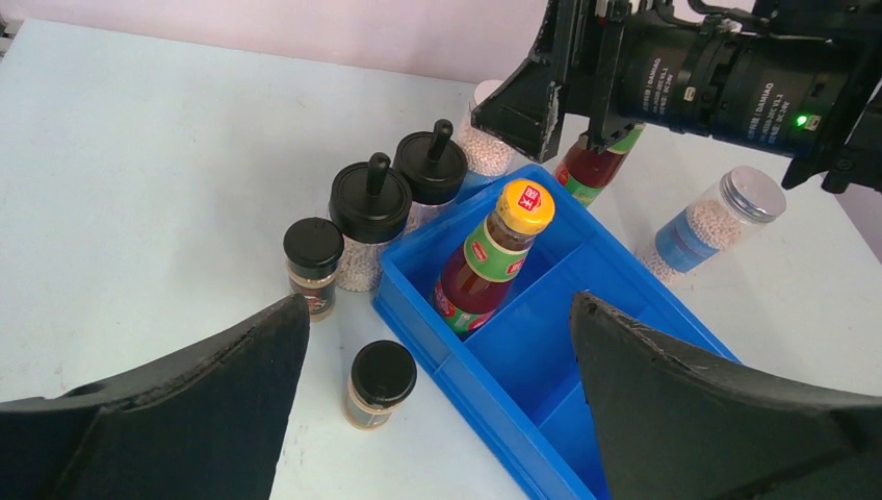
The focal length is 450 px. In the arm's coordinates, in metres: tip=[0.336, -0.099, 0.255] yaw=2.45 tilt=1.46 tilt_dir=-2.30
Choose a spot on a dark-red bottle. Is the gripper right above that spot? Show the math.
Dark-red bottle: pixel (489, 259)
Going straight down, the gripper lands at: (375, 412)
Gap right in the picture ≈ 0.059 m
Gap up in the picture ≈ 0.087 m
Picture right, in the arm's axes = (cos(yaw), sin(yaw)) = (cos(2.45), sin(2.45)) = (-0.770, 0.638)
Picture up, in the arm's axes = (-sin(yaw), cos(yaw)) = (-0.638, -0.770)
Move = gap right · picture right + gap up · picture up = 0.059 · (-0.770, 0.638) + 0.087 · (-0.638, -0.770) = (-0.101, -0.029) m
Goal = tip + move = (0.336, -0.099) + (-0.101, -0.029) = (0.235, -0.128) m
Distance to move = √((-0.101)² + (-0.029)²) = 0.105 m
Lined up (within 0.02 m)? 0.105 ≥ 0.02, so no
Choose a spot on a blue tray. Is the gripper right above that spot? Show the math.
Blue tray: pixel (455, 368)
Going straight down, the gripper lands at: (375, 412)
Gap right in the picture ≈ 0.064 m
Gap up in the picture ≈ 0.047 m
Picture right, in the arm's axes = (cos(yaw), sin(yaw)) = (cos(2.45), sin(2.45)) = (-0.770, 0.638)
Picture up, in the arm's axes = (-sin(yaw), cos(yaw)) = (-0.638, -0.770)
Move = gap right · picture right + gap up · picture up = 0.064 · (-0.770, 0.638) + 0.047 · (-0.638, -0.770) = (-0.079, 0.005) m
Goal = tip + move = (0.336, -0.099) + (-0.079, 0.005) = (0.257, -0.094) m
Distance to move = √((-0.079)² + 0.005²) = 0.079 m
Lined up (within 0.02 m)? 0.079 ≥ 0.02, so no
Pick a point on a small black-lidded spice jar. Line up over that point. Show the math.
Small black-lidded spice jar: pixel (380, 382)
Going straight down, the gripper lands at: (375, 412)
Gap right in the picture ≈ 0.000 m
Gap up in the picture ≈ 0.016 m
Picture right, in the arm's axes = (cos(yaw), sin(yaw)) = (cos(2.45), sin(2.45)) = (-0.770, 0.638)
Picture up, in the arm's axes = (-sin(yaw), cos(yaw)) = (-0.638, -0.770)
Move = gap right · picture right + gap up · picture up = 0.000 · (-0.770, 0.638) + 0.016 · (-0.638, -0.770) = (-0.010, -0.012) m
Goal = tip + move = (0.336, -0.099) + (-0.010, -0.012) = (0.326, -0.111) m
Distance to move = √((-0.010)² + (-0.012)²) = 0.016 m
Lined up before moving (within 0.02 m)? 0.016 < 0.02, so yes
